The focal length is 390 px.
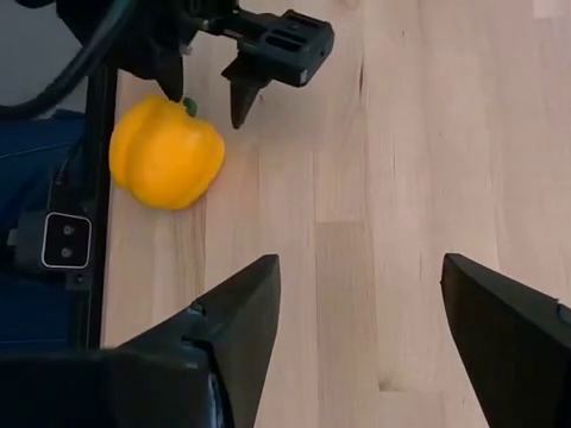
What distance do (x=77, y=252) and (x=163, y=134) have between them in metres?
0.13

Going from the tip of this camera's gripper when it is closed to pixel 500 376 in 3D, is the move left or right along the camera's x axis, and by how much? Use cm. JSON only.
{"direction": "right", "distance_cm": 2.3}

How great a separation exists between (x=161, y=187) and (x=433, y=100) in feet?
0.75

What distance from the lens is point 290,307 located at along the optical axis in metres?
0.31

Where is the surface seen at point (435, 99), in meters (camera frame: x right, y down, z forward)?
(0.126, -0.096, 0.311)

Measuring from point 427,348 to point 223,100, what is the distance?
0.892ft

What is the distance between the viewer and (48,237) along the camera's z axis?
31.6 centimetres

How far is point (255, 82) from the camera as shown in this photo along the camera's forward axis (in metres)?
0.25

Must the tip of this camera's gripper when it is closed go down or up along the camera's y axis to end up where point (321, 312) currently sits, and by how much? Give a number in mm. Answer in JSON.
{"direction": "down", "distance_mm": 59}

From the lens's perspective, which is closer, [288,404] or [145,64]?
[145,64]

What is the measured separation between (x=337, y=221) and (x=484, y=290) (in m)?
0.23

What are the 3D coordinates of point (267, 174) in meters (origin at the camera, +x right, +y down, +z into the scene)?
(-0.015, -0.034, 0.334)

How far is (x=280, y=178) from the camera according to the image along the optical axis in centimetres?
33.0

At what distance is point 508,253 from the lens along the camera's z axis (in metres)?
0.28

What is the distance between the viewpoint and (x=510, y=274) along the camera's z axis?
277mm

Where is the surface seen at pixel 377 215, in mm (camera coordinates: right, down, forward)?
(75, 1, 307)

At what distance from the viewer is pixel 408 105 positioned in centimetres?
31.6

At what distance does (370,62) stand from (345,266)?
17.8cm

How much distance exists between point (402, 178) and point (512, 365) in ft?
0.82

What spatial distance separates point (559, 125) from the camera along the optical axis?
0.936 ft

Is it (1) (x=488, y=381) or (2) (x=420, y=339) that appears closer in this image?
(1) (x=488, y=381)

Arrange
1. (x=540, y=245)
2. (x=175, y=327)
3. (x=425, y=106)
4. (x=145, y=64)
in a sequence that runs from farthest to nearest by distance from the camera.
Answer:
(x=425, y=106), (x=540, y=245), (x=145, y=64), (x=175, y=327)

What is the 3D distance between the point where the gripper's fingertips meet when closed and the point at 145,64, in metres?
0.17

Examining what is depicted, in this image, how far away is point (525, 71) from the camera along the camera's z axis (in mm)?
298

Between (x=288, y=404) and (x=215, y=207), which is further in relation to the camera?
(x=215, y=207)

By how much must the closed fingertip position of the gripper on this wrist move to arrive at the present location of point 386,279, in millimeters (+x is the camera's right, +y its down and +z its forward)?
(59, 33, 190)

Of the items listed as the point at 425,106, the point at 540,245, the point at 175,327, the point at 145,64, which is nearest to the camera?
the point at 175,327
